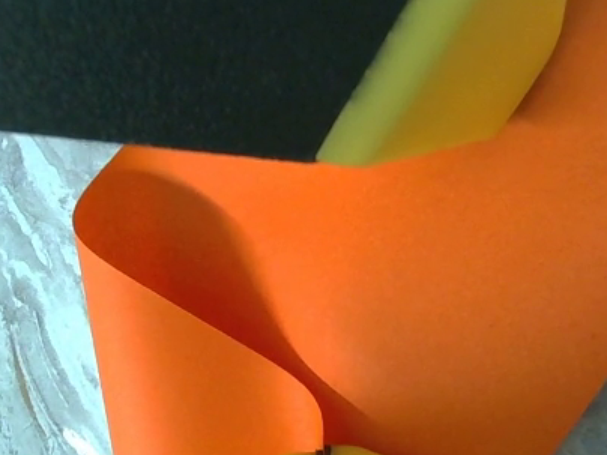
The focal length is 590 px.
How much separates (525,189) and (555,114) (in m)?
0.011

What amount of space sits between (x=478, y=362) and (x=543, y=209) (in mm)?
24

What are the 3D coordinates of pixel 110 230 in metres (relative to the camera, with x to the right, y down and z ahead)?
(-0.038, 0.001, 0.116)

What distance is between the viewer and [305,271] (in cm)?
9.9

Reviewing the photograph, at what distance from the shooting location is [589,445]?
0.252ft

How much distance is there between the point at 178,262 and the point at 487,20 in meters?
0.075

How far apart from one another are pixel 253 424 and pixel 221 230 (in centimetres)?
3.5

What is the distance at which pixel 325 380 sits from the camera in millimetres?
96

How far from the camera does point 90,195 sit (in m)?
0.118

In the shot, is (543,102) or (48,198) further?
(48,198)

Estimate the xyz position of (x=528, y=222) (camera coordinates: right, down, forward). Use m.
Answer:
(0.031, -0.001, 0.081)

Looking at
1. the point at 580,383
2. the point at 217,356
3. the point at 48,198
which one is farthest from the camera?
the point at 48,198

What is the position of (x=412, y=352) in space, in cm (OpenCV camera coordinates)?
(1.7, 1.9, 8.8)

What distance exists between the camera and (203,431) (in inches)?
4.02

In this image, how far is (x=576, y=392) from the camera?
0.254 feet

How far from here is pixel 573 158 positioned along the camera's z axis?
0.079 m

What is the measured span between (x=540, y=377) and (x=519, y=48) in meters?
0.044

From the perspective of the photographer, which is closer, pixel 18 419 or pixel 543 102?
pixel 543 102

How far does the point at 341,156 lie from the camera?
0.052 metres

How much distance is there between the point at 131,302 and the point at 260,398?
1.22 inches

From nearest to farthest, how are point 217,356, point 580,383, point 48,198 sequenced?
1. point 580,383
2. point 217,356
3. point 48,198

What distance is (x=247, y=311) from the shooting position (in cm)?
10.5

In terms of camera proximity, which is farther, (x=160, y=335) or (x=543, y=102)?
(x=160, y=335)
